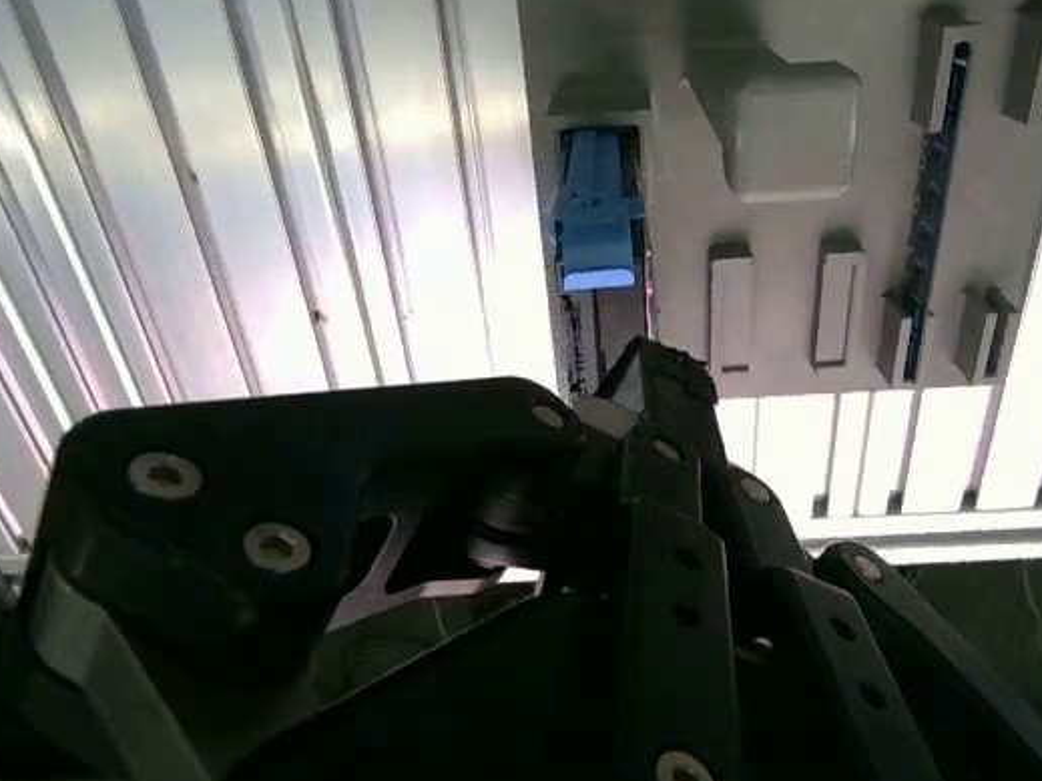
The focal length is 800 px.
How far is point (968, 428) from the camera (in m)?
0.400
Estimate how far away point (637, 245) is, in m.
0.192
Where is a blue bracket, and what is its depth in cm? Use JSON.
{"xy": [597, 215], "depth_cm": 19.8}
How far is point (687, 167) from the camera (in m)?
0.321
